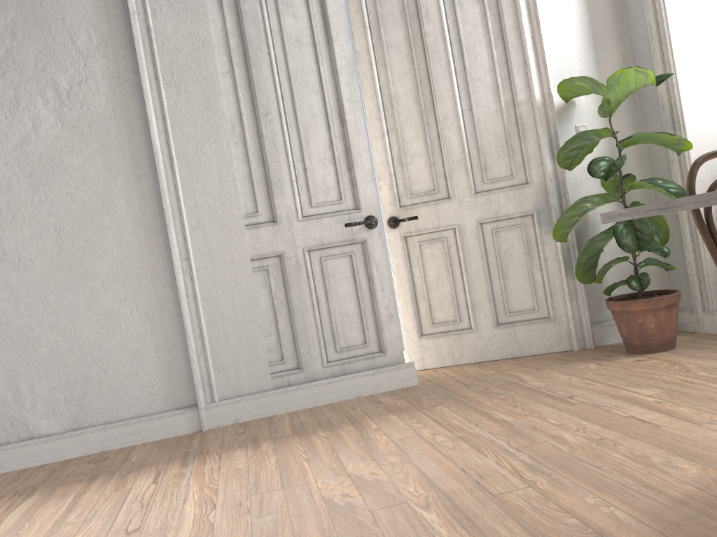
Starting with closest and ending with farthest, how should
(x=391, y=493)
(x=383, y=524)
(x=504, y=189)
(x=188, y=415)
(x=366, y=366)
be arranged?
(x=383, y=524), (x=391, y=493), (x=188, y=415), (x=366, y=366), (x=504, y=189)

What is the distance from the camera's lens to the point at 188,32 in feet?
11.3

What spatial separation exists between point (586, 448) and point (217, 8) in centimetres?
298

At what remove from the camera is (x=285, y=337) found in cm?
355

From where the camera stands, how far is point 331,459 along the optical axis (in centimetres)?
249

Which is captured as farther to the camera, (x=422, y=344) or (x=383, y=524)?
(x=422, y=344)

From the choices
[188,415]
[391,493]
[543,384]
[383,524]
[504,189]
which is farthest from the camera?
[504,189]

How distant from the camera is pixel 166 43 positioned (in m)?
3.42

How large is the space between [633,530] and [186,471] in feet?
6.01

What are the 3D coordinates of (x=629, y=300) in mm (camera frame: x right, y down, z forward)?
(1554, 152, 3555)

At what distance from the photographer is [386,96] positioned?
405 cm

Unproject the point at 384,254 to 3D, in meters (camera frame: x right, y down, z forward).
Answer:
(0.15, -0.11, 3.66)

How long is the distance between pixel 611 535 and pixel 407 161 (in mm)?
2893

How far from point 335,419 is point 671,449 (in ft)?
5.31

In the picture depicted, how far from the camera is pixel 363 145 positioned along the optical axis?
144 inches

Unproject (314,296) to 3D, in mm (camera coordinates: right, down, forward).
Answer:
(-253, 133, 3583)

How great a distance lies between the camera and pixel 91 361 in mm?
3319

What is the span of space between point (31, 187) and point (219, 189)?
971 millimetres

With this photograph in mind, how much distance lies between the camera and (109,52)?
3.36 m

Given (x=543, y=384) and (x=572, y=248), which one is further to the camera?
(x=572, y=248)

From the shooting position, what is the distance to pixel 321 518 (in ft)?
6.27

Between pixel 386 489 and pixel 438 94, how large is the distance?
2.69 meters

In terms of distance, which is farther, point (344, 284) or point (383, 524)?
point (344, 284)
